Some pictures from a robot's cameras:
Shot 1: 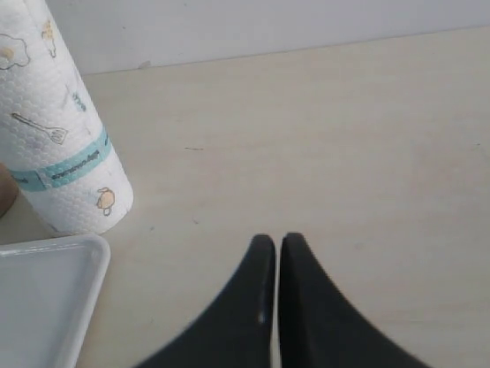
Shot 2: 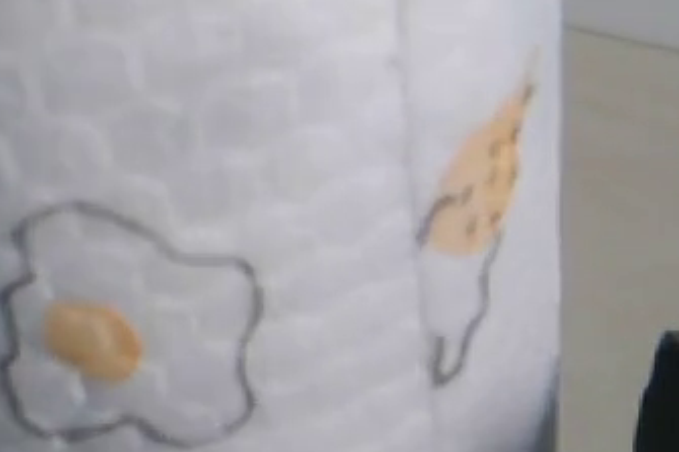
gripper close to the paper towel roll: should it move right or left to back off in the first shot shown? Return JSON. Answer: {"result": "right"}
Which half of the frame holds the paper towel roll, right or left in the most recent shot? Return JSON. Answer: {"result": "left"}
